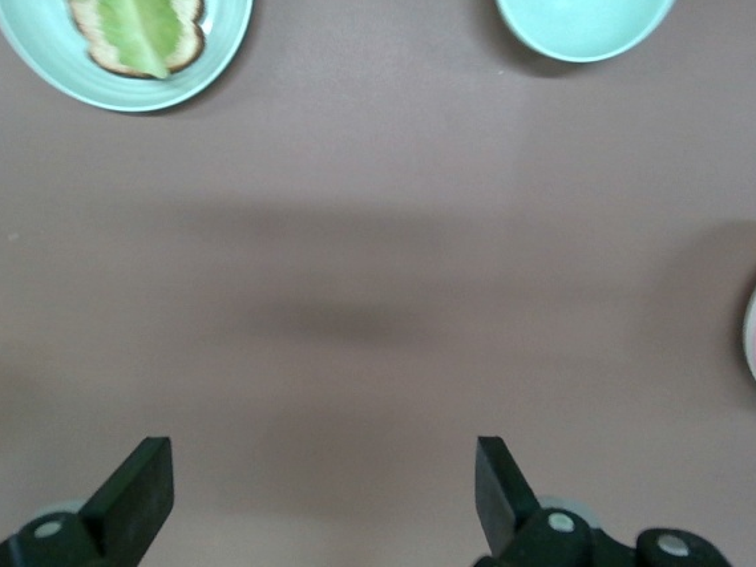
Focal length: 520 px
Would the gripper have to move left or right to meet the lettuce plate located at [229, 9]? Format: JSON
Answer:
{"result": "left"}
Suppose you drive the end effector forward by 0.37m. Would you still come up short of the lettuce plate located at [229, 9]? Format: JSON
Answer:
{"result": false}
